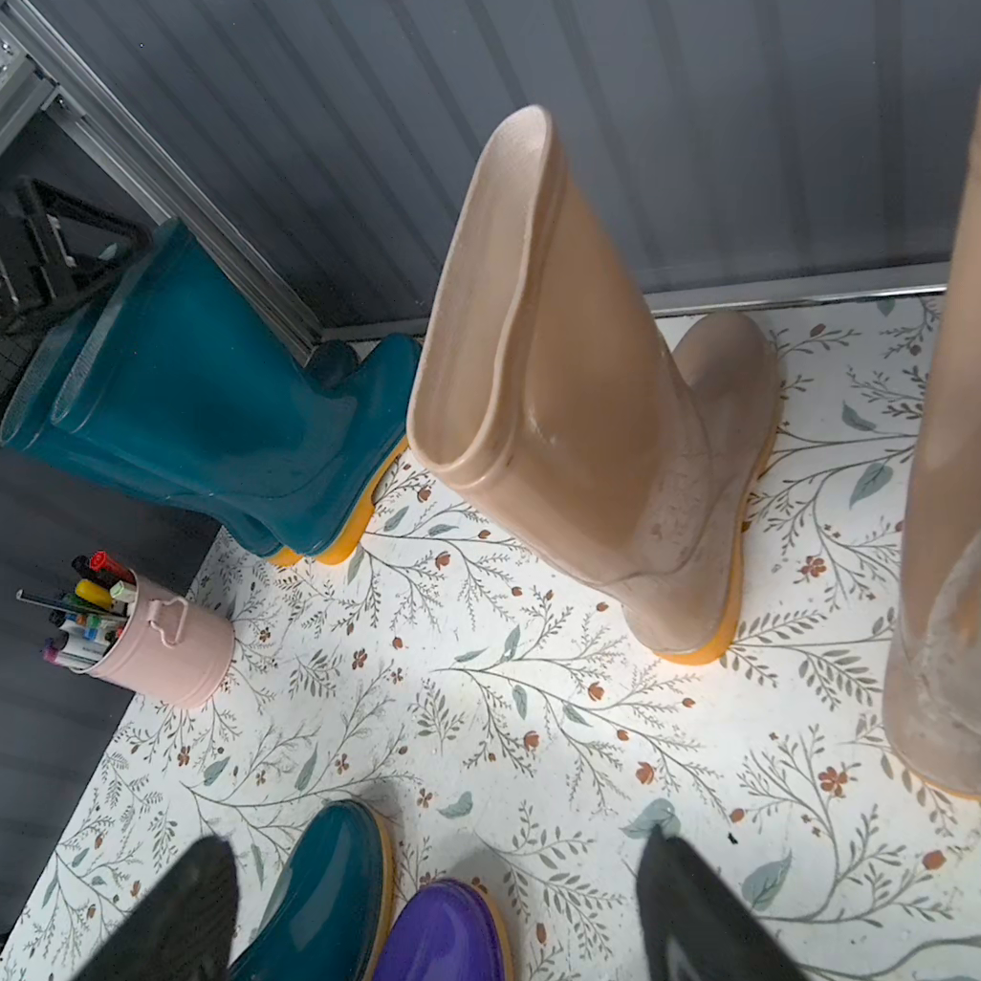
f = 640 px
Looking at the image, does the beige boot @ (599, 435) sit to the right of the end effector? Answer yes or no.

yes

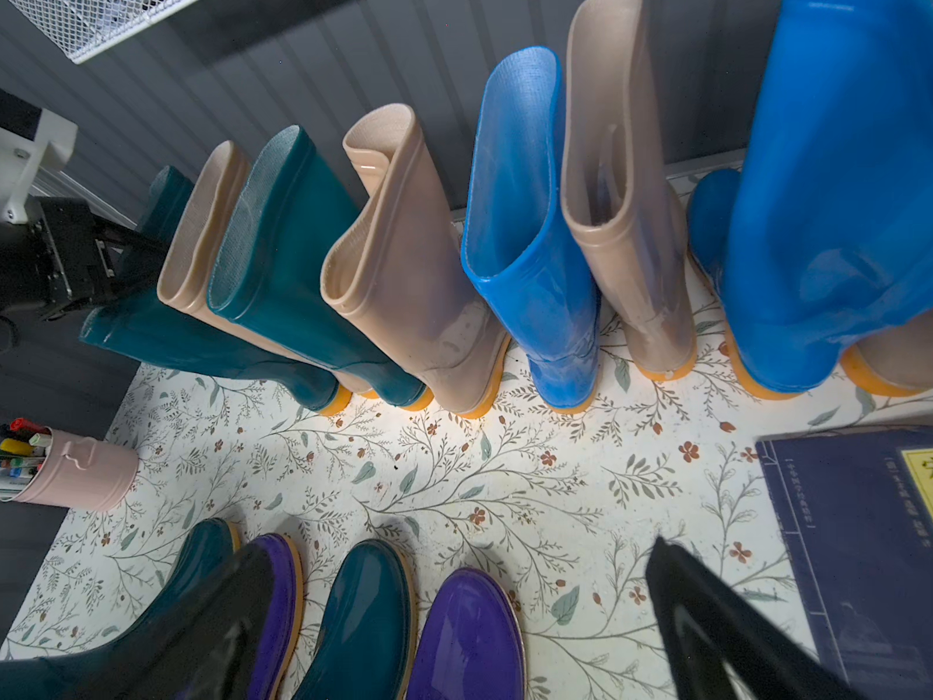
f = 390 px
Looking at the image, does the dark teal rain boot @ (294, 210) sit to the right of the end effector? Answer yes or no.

no

